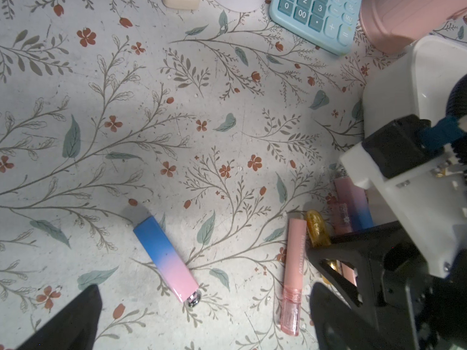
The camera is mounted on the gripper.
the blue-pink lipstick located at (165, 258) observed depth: 170 mm
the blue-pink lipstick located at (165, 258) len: 80 mm
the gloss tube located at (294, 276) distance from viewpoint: 208 mm
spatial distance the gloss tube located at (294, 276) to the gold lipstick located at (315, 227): 52 mm
